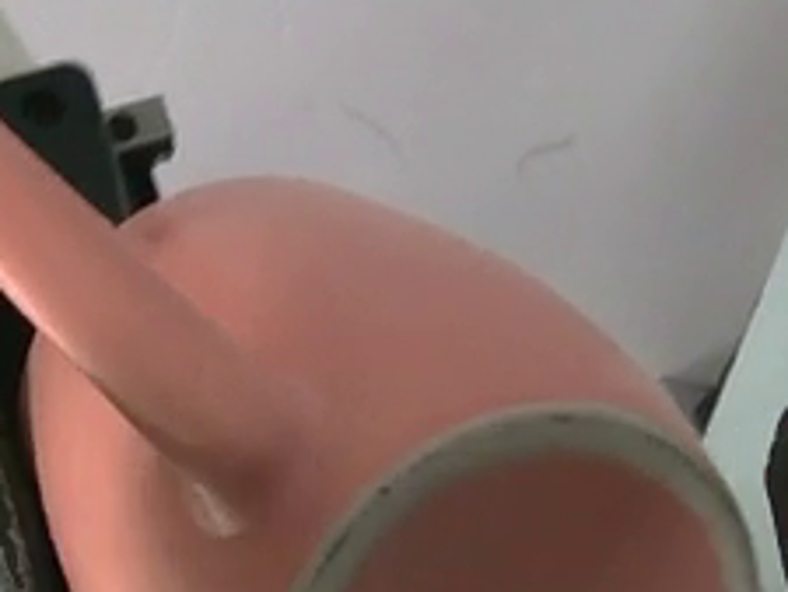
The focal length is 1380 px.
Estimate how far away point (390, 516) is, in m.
0.128
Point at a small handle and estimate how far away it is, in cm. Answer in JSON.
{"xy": [71, 274], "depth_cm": 14.5}
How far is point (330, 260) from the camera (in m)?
0.163
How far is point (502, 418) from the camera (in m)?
0.131
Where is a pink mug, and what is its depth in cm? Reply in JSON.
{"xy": [408, 558], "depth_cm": 13.1}
